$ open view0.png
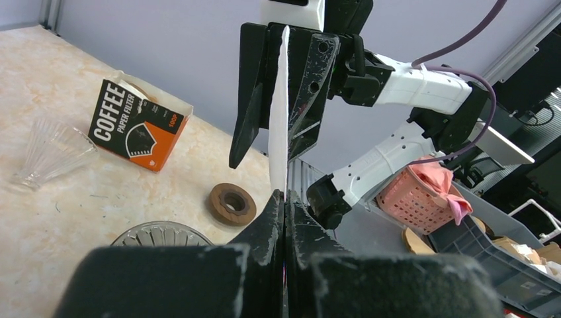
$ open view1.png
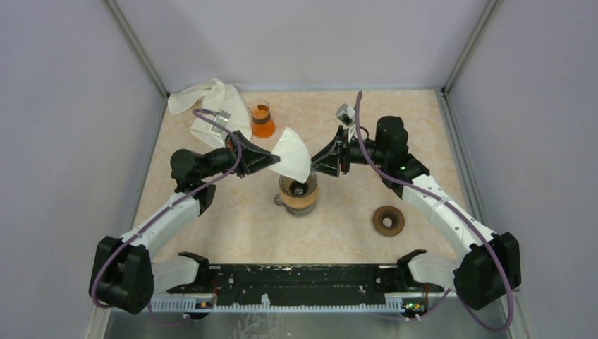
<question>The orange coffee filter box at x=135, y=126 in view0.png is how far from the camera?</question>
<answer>19.3 inches</answer>
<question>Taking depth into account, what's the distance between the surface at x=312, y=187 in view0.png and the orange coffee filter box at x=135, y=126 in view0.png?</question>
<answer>13.7 inches</answer>
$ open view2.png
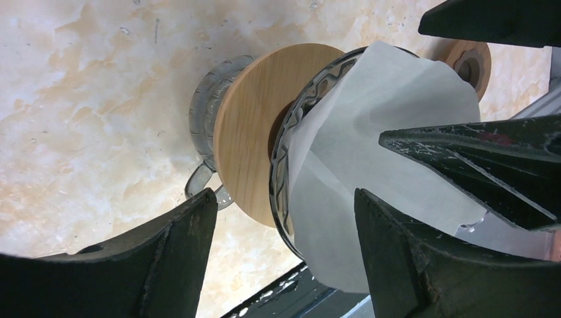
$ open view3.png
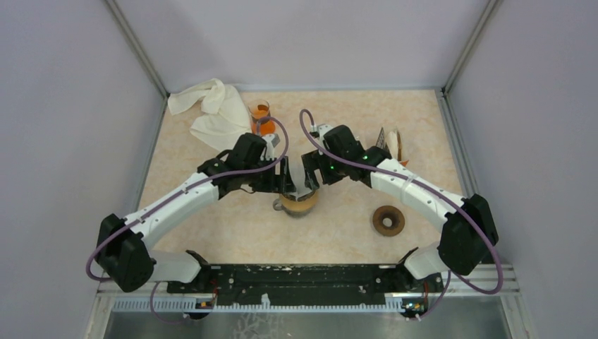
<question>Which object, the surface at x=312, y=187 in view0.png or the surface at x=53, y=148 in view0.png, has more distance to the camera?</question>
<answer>the surface at x=312, y=187 in view0.png</answer>
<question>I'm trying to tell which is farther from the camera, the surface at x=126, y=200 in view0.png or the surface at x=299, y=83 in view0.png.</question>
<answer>the surface at x=126, y=200 in view0.png</answer>
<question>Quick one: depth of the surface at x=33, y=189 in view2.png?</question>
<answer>8.3 inches</answer>
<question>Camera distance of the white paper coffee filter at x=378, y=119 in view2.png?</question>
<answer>5.5 inches</answer>
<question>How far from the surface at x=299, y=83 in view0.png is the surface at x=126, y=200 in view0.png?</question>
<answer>14.7 inches</answer>
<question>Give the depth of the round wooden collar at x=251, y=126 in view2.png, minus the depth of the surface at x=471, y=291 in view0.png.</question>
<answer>5.2 inches</answer>
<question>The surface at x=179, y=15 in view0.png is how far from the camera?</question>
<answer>28.2 inches</answer>
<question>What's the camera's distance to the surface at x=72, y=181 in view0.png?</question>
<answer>17.2 inches</answer>
